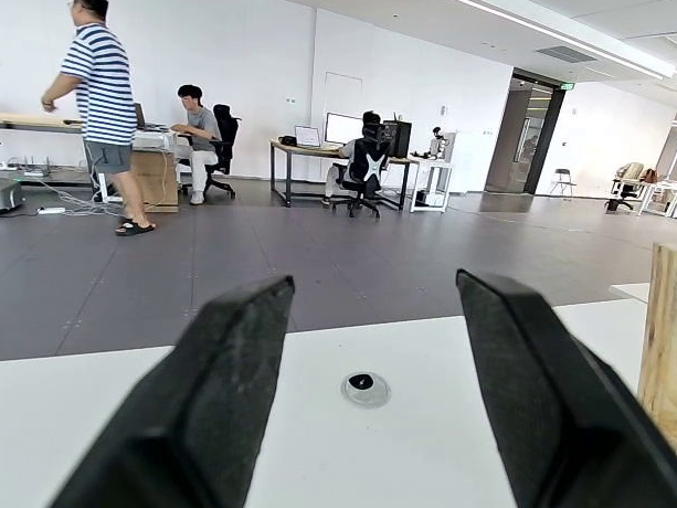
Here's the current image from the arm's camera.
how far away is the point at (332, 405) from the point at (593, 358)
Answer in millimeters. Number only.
345
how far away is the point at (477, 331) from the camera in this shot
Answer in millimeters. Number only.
82
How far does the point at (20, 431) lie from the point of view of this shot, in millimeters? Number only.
303
